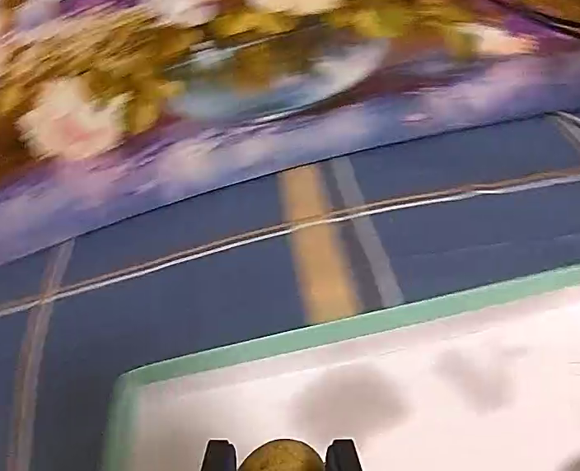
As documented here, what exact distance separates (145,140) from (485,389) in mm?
294

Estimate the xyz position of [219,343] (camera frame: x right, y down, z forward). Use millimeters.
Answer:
(-41, 62, 283)

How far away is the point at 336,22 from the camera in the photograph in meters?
0.34

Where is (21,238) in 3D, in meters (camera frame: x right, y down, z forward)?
(-0.235, -0.005, 0.401)

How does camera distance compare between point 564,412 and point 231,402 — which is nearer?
point 564,412

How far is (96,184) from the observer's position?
0.39 m

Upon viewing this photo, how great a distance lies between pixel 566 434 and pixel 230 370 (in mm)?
172

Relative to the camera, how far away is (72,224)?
400 millimetres

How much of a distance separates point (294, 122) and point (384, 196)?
90 mm

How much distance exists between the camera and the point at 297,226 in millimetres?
343

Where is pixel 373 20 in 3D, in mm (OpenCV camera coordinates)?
(61, -159, 343)

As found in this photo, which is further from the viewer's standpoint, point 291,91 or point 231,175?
point 231,175

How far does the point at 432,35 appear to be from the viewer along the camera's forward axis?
35.1cm

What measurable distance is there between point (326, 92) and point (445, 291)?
17.8cm

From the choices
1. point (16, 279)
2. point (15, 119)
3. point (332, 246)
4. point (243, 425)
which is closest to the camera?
point (243, 425)

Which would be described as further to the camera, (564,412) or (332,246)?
(332,246)

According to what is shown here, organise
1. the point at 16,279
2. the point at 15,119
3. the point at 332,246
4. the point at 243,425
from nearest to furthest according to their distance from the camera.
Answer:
the point at 243,425 → the point at 332,246 → the point at 15,119 → the point at 16,279

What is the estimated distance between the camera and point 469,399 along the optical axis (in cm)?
22.4

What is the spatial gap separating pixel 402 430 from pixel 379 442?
13 millimetres

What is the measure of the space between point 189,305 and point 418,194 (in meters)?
0.17

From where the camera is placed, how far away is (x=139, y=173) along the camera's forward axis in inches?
15.22

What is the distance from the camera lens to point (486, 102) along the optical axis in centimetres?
37.8

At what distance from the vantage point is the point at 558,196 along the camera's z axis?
31.6 centimetres
